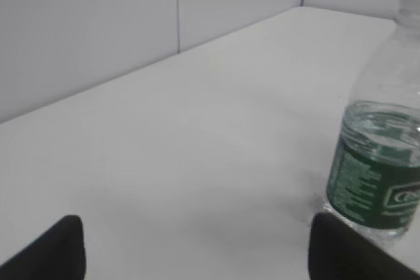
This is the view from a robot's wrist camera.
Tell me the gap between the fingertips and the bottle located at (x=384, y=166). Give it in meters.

0.16 m

